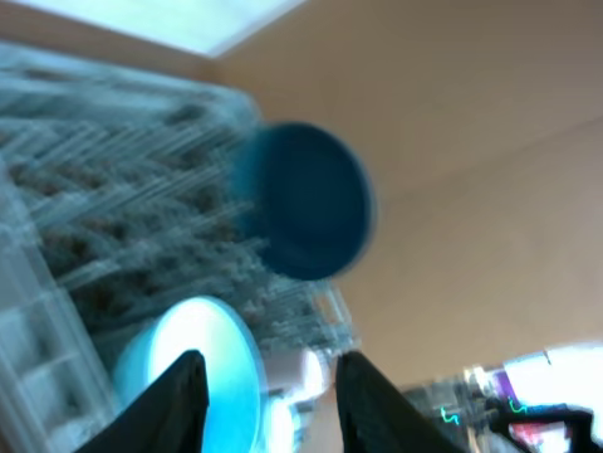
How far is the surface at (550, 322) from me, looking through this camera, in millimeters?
I'd say 794 millimeters.
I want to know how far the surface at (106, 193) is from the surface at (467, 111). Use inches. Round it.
About 24 inches apart.
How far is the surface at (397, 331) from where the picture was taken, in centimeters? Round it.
Around 88 centimeters.
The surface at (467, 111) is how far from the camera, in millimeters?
Maybe 737 millimeters.
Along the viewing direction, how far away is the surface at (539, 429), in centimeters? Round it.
It's roughly 34 centimeters from the lens.
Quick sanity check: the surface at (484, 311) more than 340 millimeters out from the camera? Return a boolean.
True
